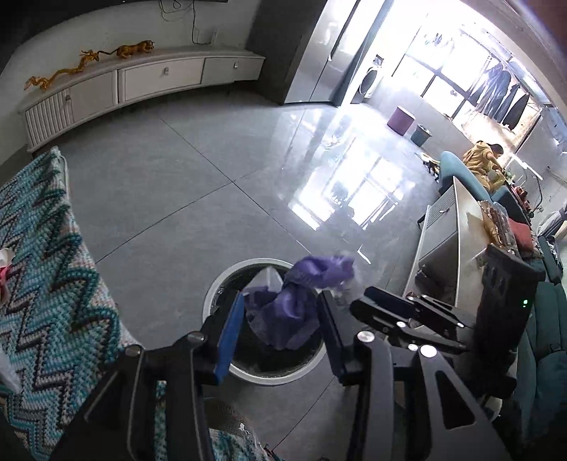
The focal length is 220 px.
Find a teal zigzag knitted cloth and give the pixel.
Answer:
[46,255]

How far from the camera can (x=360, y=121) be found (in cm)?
209.8

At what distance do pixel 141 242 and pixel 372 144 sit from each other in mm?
1962

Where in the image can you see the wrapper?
(271, 278)

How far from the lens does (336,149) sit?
1.436 m

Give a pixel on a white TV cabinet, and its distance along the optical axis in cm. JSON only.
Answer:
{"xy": [142, 82], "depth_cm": 83.6}

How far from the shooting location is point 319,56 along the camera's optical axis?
4.345 feet

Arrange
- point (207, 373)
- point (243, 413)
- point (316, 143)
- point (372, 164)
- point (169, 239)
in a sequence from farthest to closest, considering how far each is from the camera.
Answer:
point (372, 164), point (316, 143), point (169, 239), point (243, 413), point (207, 373)

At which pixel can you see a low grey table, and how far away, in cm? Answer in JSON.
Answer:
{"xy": [461, 227], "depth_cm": 56.8}

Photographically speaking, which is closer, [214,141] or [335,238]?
[335,238]

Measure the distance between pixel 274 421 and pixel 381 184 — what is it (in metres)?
1.469

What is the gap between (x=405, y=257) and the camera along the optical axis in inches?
40.04

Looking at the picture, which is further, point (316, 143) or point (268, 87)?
point (268, 87)

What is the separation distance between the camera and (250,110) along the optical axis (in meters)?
1.381

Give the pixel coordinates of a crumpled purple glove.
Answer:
(294, 305)

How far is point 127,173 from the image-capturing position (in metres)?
0.754

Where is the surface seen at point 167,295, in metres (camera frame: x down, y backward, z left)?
(0.168, -0.570, 0.336)

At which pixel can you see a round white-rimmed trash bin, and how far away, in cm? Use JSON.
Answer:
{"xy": [220, 280], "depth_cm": 38.5}

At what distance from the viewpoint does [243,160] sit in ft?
3.352

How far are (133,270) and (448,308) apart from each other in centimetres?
75.7

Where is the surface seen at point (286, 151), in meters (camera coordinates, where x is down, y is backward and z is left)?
(-0.506, -1.192, -0.037)

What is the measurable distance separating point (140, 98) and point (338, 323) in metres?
1.507

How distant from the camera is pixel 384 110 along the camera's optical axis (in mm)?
2907
